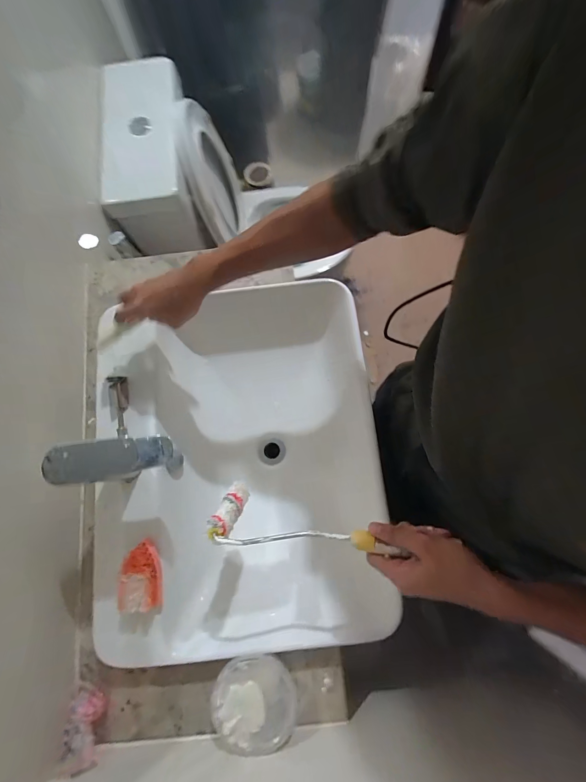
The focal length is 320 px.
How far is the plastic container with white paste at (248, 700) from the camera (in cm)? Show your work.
Opposite edges: (254, 655), (254, 756)
Physical span: about 14.4 cm
Span in the image = 756 - 655 = 101 px
Depth = focal length * physical span / span in the image = 320 * 14.4 / 101 = 45.6 cm
